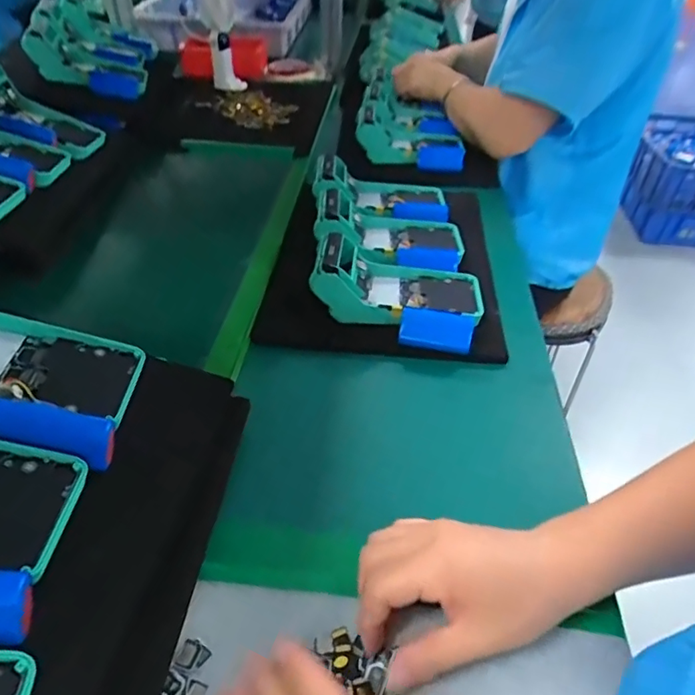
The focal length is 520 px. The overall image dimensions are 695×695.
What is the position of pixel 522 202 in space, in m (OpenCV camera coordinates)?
(0.283, -0.233, 0.844)

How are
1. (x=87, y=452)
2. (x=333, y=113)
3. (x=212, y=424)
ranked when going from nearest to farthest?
(x=87, y=452)
(x=212, y=424)
(x=333, y=113)

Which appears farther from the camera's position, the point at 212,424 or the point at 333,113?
the point at 333,113

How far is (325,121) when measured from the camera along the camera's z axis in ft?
3.172

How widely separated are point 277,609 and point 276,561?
0.113ft

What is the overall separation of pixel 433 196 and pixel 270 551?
1.671ft

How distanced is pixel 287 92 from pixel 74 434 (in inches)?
36.48

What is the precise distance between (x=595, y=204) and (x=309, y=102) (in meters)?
0.564

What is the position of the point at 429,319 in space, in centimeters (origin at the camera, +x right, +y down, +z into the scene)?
(7.6, -2.6, 48.8)

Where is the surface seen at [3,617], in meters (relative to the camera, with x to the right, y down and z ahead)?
(-0.154, 0.121, 0.235)

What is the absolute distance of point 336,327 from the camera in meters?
0.525

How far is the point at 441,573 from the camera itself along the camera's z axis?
0.922 feet

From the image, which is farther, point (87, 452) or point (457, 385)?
point (457, 385)

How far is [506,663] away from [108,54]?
1039 mm

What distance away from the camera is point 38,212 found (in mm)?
649

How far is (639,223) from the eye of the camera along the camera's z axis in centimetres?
221.5

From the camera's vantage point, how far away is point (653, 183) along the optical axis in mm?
2326

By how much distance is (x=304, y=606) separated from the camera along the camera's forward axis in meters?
0.326

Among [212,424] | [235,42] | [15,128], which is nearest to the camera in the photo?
[212,424]

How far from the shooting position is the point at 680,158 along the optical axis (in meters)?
2.404

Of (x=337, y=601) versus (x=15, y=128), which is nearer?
(x=337, y=601)

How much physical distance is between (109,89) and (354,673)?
0.889 m

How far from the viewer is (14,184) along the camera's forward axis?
22.31 inches
